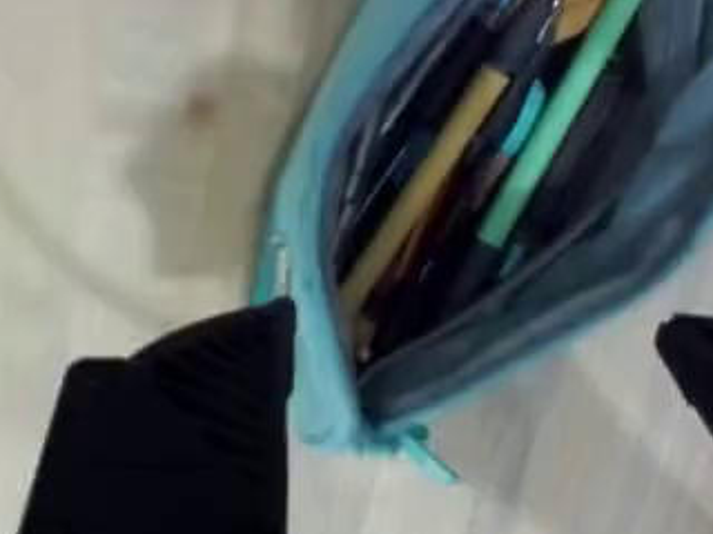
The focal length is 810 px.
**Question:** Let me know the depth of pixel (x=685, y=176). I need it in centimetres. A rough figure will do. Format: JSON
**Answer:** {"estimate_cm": 25}

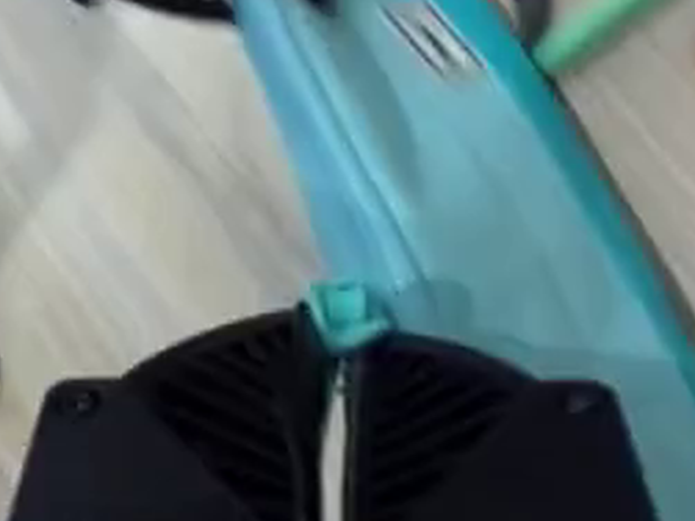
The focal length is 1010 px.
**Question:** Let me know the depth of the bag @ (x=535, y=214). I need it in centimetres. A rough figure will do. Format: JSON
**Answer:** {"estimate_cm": 27}

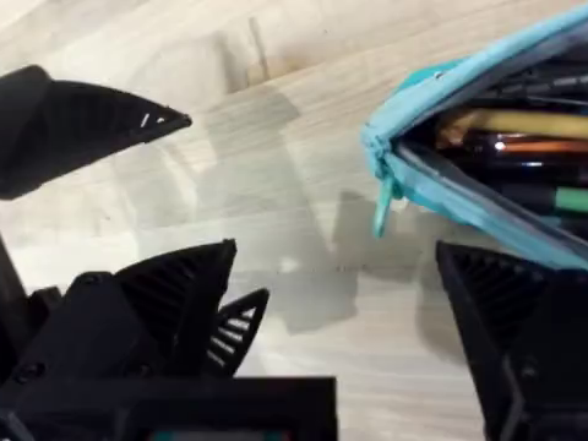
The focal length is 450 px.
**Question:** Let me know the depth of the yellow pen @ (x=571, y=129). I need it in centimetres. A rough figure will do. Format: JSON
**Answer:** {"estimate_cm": 18}

